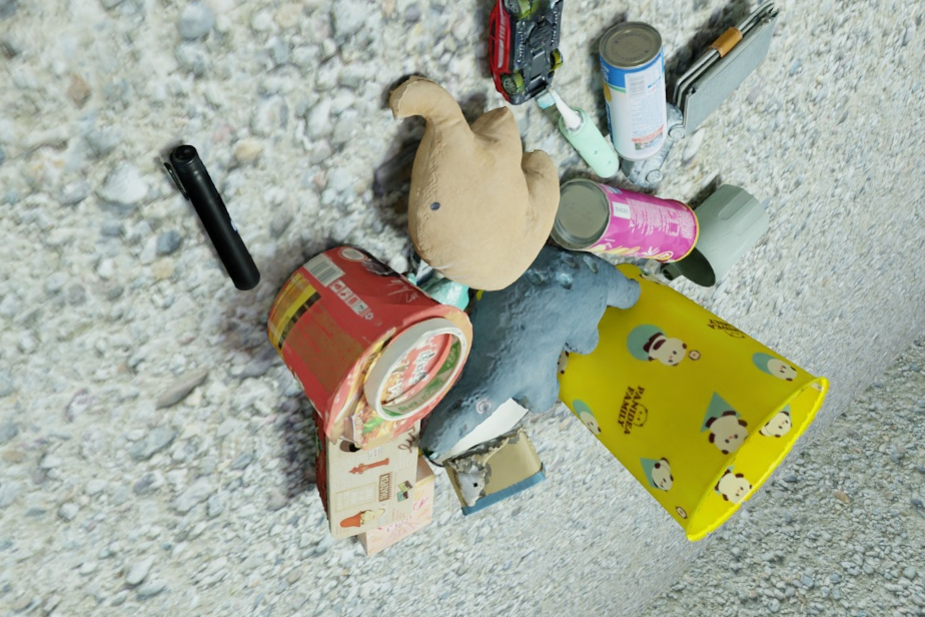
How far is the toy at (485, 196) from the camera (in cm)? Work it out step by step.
Edges: (448, 92), (448, 279)
True span ≈ 14.8 cm
Span in pixels = 279 − 92 = 187 px
Focal length ≈ 920 px
Distance = focal length × true span ÷ span in pixels = 920 × 14.8 ÷ 187 = 72.8 cm
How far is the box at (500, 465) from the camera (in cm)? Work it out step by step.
Edges: (454, 490), (536, 452)
True span ≈ 9.1 cm
Span in pixels = √((536 − 454)² + (490 − 452)²) = 90 px
Distance = focal length × true span ÷ span in pixels = 920 × 9.1 ÷ 90 = 93.0 cm
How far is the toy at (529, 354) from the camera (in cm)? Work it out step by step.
Edges: (593, 255), (429, 459)
True span ≈ 25.6 cm
Span in pixels = √((593 − 429)² + (459 − 255)²) = 262 px
Distance = focal length × true span ÷ span in pixels = 920 × 25.6 ÷ 262 = 89.9 cm
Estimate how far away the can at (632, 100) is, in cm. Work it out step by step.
Edges: (626, 21), (643, 160)
True span ≈ 12.5 cm
Span in pixels = √((643 − 626)² + (160 − 21)²) = 140 px
Distance = focal length × true span ÷ span in pixels = 920 × 12.5 ÷ 140 = 82.1 cm
